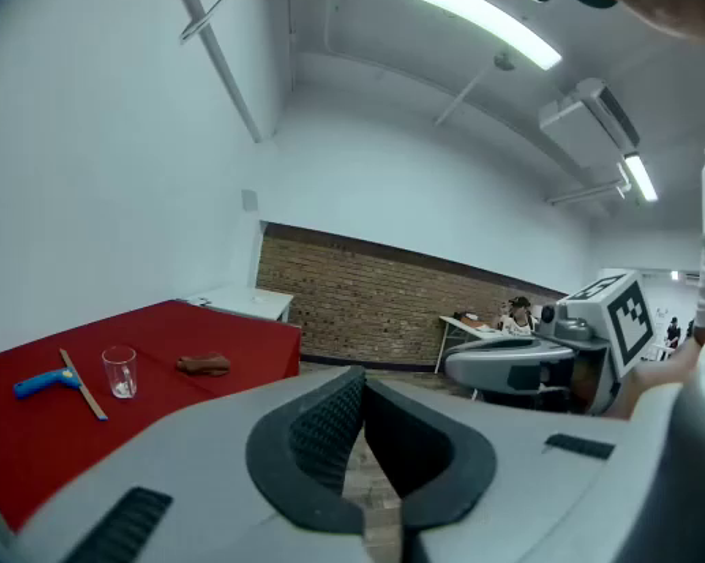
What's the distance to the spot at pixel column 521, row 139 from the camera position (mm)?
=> ~1888 millimeters.
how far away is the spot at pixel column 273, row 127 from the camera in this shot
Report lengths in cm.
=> ~179.7 centimeters.
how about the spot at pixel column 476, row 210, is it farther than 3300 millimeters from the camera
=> No.
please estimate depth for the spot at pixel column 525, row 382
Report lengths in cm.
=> ~11.1 centimeters.
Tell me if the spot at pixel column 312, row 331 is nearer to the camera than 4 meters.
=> Yes.
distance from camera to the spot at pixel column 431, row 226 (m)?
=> ~2.073 meters.
